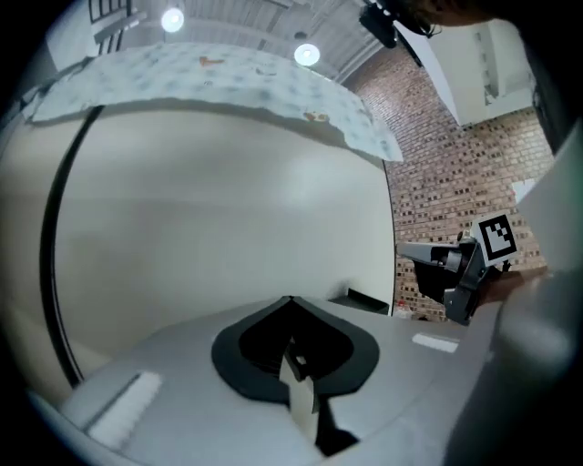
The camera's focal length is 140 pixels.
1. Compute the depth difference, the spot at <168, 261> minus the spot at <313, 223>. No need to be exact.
-11 cm.
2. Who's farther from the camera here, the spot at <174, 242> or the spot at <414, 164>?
The spot at <414, 164>.
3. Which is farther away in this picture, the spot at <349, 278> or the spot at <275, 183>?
The spot at <349, 278>.
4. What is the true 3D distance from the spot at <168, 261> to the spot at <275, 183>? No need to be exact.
21 cm.
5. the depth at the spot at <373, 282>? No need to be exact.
32 cm.
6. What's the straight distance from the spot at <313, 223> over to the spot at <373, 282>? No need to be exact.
23 cm.
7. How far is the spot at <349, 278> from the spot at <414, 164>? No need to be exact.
240 cm.
